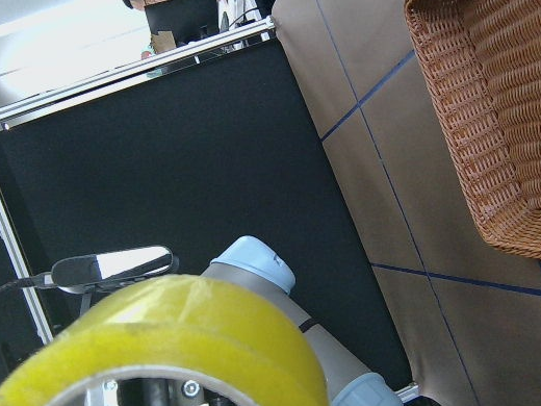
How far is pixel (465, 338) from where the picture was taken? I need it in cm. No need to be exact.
It's 97 centimeters away.
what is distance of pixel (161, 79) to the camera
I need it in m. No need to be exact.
That's 1.43 meters.
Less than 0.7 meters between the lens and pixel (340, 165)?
no
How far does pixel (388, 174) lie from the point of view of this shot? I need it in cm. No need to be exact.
I'd estimate 103 centimeters.
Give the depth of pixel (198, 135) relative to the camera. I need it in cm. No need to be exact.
Its depth is about 143 centimeters.
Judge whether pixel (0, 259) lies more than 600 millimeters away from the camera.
yes
